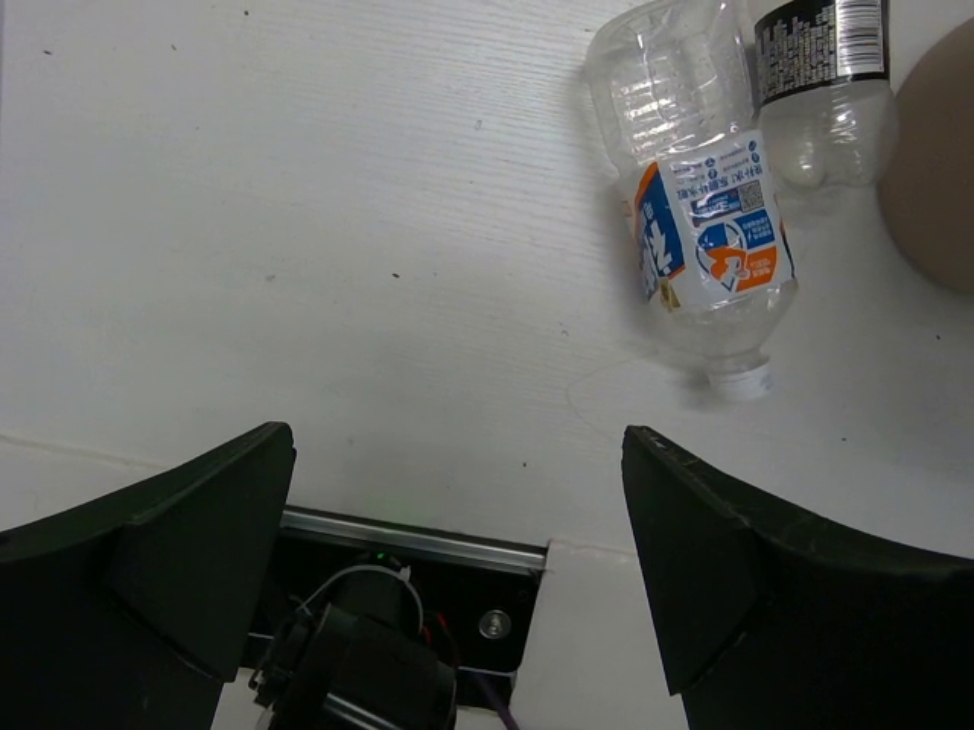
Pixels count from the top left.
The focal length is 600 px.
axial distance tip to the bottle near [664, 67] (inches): 7.8
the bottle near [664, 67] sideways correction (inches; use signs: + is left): -3.5
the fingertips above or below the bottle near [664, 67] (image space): below
